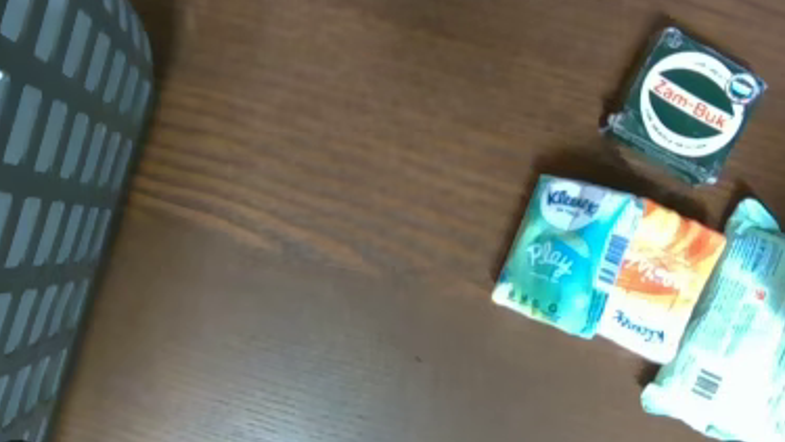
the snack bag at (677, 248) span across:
0.042 m
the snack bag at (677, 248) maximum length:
0.073 m
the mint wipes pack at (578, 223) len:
0.074 m
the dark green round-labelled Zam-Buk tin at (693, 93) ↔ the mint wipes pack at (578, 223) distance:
0.098 m
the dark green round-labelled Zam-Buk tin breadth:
0.063 m
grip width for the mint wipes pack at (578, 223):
0.052 m
